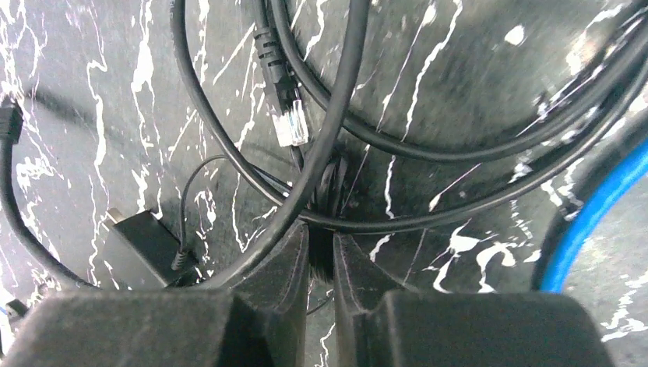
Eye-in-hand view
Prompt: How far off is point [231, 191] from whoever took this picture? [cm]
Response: Approx. 17.7 cm.

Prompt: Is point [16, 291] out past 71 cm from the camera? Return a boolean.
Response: False

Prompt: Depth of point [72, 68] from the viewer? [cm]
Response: Approx. 20.1 cm.

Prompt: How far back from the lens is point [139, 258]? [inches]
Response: Approx. 7.5 in.

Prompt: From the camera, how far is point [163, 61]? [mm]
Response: Approx. 168 mm.

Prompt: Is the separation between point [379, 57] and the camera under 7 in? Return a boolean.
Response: True

